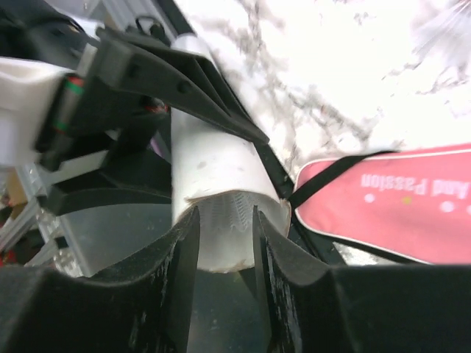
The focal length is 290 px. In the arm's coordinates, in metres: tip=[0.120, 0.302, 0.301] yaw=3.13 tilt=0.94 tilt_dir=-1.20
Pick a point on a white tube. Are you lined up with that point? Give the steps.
White tube: pixel (219, 176)
Spot straight below the gripper: (254, 208)
Gap right in the picture ≈ -0.006 m
Gap up in the picture ≈ 0.020 m
Picture right, in the arm's axes = (cos(yaw), sin(yaw)) = (cos(3.13), sin(3.13)) = (-1.000, 0.012)
Picture up, in the arm's axes = (-sin(yaw), cos(yaw)) = (-0.012, -1.000)
Move = gap right × picture right + gap up × picture up = -0.006 × (-1.000, 0.012) + 0.020 × (-0.012, -1.000) = (0.006, -0.020) m
Target = tip + move = (0.120, 0.302) + (0.006, -0.020) = (0.126, 0.282) m
Length of the move = √(0.006² + (-0.020)²) = 0.021 m
Lined up (within 0.02 m)? 0.021 ≥ 0.02, so no
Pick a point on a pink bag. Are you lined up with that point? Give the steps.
Pink bag: pixel (401, 204)
Spot straight below the gripper: (254, 208)
Gap right in the picture ≈ 0.091 m
Gap up in the picture ≈ -0.016 m
Picture right, in the arm's axes = (cos(yaw), sin(yaw)) = (cos(3.13), sin(3.13)) = (-1.000, 0.012)
Picture up, in the arm's axes = (-sin(yaw), cos(yaw)) = (-0.012, -1.000)
Move = gap right × picture right + gap up × picture up = 0.091 × (-1.000, 0.012) + (-0.016) × (-0.012, -1.000) = (-0.091, 0.017) m
Target = tip + move = (0.120, 0.302) + (-0.091, 0.017) = (0.029, 0.319) m
Length of the move = √((-0.091)² + 0.017²) = 0.093 m
Lined up (within 0.02 m)? 0.093 ≥ 0.02, so no
